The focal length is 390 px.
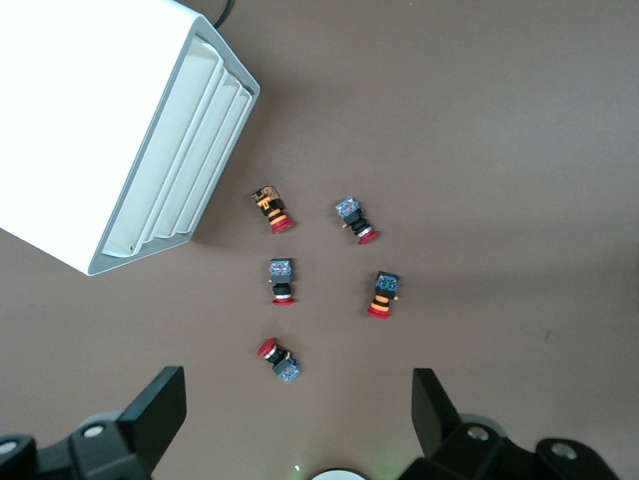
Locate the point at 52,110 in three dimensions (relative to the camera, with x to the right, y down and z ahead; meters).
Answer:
(-0.260, -0.129, 0.369)

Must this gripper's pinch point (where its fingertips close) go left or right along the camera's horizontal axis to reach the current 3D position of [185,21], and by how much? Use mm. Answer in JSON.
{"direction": "left", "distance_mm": 115}

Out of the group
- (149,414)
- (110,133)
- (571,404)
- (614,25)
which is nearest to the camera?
(149,414)

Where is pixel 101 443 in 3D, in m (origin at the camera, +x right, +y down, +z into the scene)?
(-0.058, 0.052, 0.101)

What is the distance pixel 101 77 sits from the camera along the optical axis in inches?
14.29

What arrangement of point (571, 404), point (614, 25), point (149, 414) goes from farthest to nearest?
point (571, 404) > point (614, 25) > point (149, 414)

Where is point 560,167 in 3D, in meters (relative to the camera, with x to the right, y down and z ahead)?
(0.392, -0.126, 0.632)

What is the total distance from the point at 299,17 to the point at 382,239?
0.382 metres

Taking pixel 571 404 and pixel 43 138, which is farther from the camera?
pixel 571 404

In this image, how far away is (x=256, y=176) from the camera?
2.136ft

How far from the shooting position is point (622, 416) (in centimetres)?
68.9

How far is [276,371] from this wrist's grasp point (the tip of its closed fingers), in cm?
53.9

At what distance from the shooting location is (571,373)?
0.682 meters

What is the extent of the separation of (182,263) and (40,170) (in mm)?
320

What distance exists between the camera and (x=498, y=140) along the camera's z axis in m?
0.629

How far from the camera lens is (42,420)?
0.731m

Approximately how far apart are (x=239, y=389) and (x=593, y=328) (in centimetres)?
63.9

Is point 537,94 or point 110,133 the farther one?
point 537,94

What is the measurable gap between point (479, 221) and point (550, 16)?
334 mm

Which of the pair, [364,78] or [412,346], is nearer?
[364,78]

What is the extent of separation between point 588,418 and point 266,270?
0.638 metres

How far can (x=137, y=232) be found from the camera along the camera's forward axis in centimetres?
45.0

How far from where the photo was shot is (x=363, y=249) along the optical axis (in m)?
0.663

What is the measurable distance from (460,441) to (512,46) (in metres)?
0.677

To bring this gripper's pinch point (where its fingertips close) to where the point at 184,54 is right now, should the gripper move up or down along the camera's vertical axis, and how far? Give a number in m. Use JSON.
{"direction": "up", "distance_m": 0.240}

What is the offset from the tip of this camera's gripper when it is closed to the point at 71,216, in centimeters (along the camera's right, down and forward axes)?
(-24.1, -9.0, 21.9)

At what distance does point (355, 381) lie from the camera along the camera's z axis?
0.698 meters
